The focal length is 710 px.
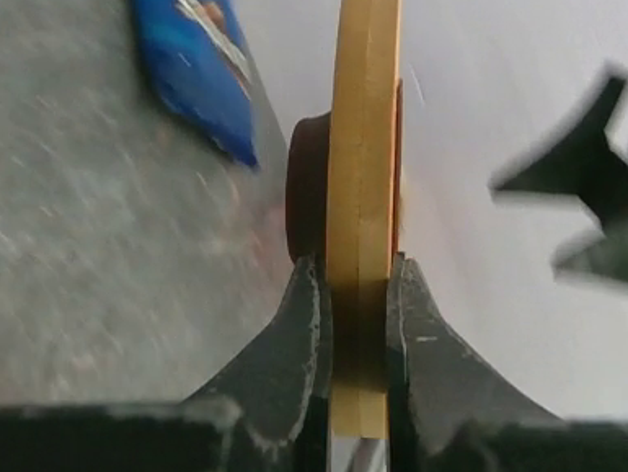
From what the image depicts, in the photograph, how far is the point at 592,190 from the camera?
48.4 centimetres

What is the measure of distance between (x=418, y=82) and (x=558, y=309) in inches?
13.09

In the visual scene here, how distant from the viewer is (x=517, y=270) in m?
0.87

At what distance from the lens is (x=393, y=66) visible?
131 millimetres

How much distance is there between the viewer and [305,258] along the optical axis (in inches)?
5.39

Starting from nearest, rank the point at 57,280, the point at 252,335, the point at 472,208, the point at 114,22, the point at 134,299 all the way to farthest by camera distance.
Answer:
1. the point at 57,280
2. the point at 134,299
3. the point at 114,22
4. the point at 252,335
5. the point at 472,208

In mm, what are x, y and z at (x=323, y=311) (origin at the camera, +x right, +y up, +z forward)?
(2, -11, 111)

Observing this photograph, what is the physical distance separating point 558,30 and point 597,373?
428mm

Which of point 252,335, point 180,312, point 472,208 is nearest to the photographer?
point 180,312

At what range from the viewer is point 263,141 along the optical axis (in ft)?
2.59

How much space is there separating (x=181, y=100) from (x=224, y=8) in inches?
6.78

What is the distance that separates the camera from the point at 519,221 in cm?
85.2

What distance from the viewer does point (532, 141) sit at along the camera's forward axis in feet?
2.69

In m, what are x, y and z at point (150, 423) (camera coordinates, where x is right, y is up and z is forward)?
(-0.008, -0.009, 0.034)

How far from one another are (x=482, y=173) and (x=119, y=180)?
47.8 centimetres

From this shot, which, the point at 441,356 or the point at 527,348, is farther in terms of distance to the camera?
the point at 527,348

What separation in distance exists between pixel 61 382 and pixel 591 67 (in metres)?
0.65

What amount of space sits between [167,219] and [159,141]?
2.70 inches

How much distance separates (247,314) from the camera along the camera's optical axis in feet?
2.08

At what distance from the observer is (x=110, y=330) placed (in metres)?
0.47

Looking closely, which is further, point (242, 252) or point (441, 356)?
point (242, 252)

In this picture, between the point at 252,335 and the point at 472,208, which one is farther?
the point at 472,208

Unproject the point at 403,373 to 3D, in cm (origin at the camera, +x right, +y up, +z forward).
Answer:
(1.1, -1.6, 8.5)
